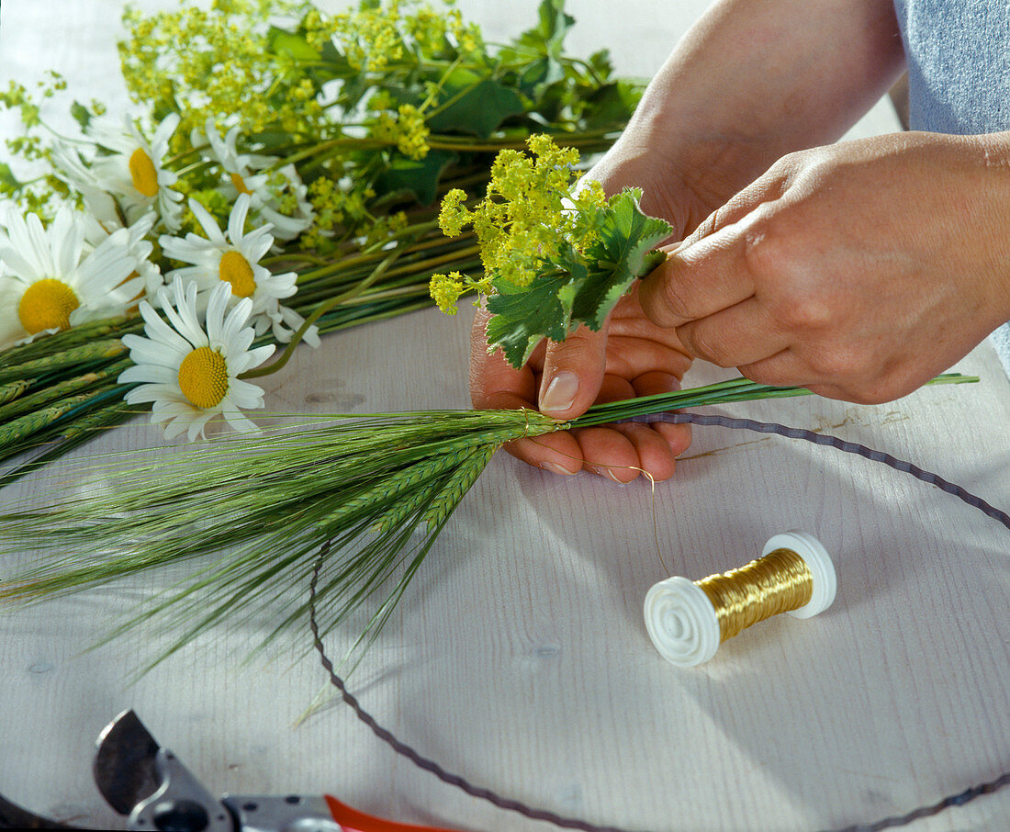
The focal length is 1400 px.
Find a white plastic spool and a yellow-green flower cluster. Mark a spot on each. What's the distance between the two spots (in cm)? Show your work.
White plastic spool: at (697, 612), depth ≈ 42.3 cm
Yellow-green flower cluster: at (527, 210), depth ≈ 42.0 cm
Difference across the image ≈ 13.1 cm
Depth difference = 42.3 - 42.0 = 0.3 cm
Distance = sqrt(difference across the image^2 + depth difference^2) = sqrt(13.1^2 + 0.3^2) = 13.1 cm
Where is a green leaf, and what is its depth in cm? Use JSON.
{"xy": [577, 282], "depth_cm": 42.7}
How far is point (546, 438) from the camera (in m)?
0.51
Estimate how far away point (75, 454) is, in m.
0.53
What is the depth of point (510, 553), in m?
0.48
